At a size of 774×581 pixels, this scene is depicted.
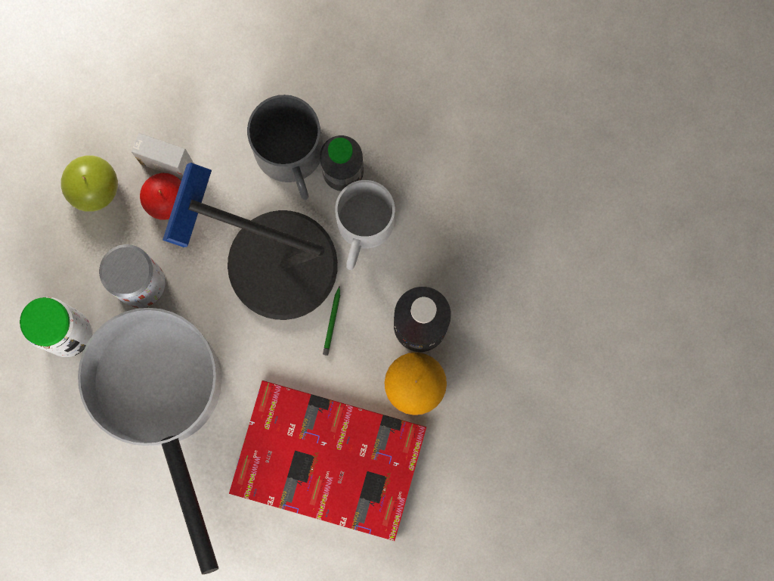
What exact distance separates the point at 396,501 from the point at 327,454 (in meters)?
0.106

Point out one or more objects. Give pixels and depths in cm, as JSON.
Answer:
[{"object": "bottle", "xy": [341, 162], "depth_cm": 199.8}, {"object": "pot", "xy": [155, 395], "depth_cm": 209.1}]

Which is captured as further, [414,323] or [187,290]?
[187,290]

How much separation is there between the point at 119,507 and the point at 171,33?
0.624m

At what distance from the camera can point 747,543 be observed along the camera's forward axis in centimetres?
207.3

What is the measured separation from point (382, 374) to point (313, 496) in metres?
0.181

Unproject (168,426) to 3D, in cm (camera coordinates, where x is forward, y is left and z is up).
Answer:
(208.6, 28.1, -17.4)

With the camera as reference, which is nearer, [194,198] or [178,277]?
[194,198]

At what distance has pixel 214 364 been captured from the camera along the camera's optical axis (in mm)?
2004

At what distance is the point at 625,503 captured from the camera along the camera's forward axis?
2079 mm

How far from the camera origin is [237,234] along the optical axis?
2107 millimetres

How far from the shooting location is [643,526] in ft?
6.809

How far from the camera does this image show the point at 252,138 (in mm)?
2067

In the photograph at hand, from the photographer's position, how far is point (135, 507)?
2.077 meters

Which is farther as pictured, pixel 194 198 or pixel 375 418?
pixel 375 418

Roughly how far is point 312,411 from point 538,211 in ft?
1.291

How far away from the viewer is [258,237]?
2101 millimetres

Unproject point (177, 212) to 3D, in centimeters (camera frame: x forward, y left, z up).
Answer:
(179.6, 23.2, 8.6)
